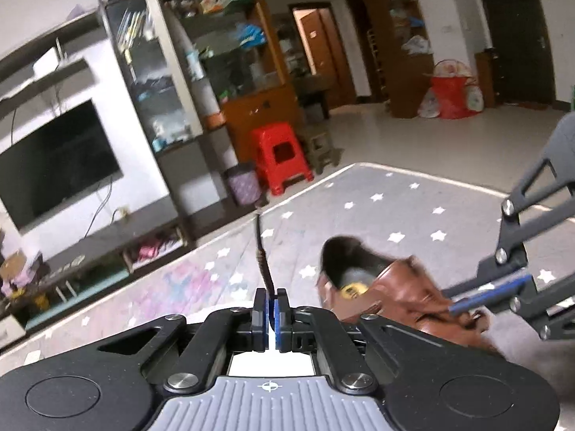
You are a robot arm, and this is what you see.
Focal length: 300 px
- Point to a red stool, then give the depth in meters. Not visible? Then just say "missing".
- (279, 158), 2.3 m
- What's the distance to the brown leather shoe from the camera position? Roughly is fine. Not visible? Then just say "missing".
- 0.2 m.
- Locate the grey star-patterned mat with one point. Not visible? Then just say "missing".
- (371, 202)
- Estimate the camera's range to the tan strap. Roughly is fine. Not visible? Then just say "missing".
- missing
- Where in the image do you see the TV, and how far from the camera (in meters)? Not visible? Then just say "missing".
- (54, 166), 1.7 m
